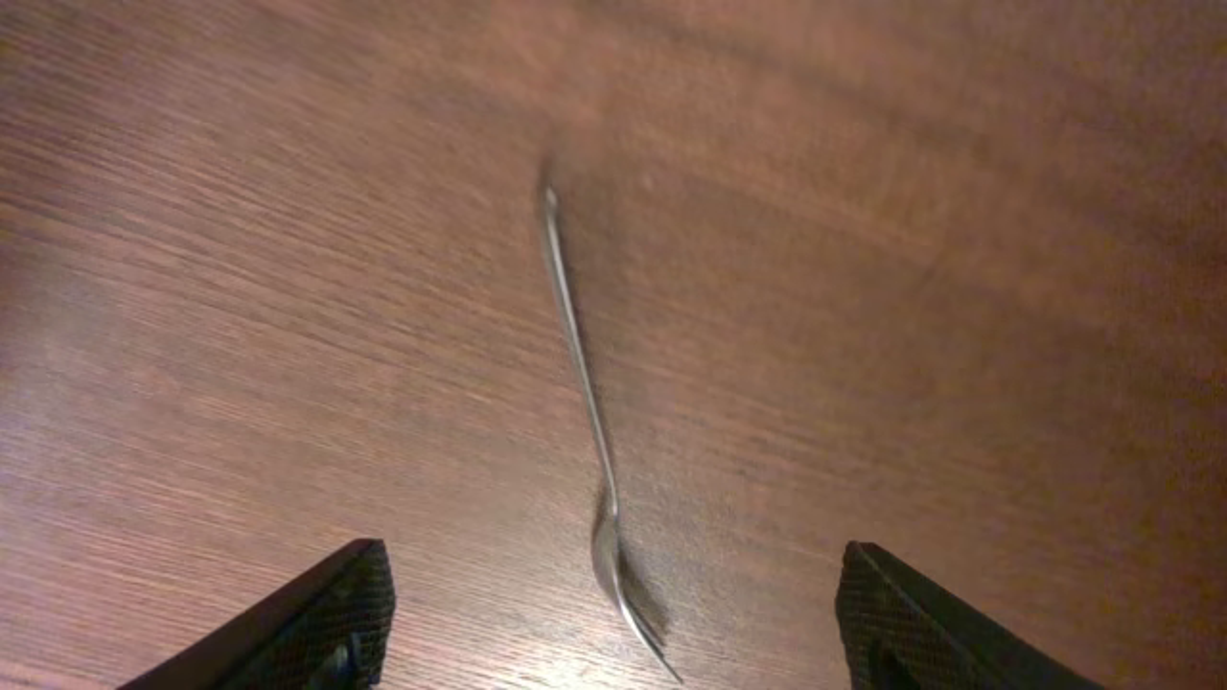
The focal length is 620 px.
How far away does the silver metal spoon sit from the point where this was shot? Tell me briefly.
24.4 cm.

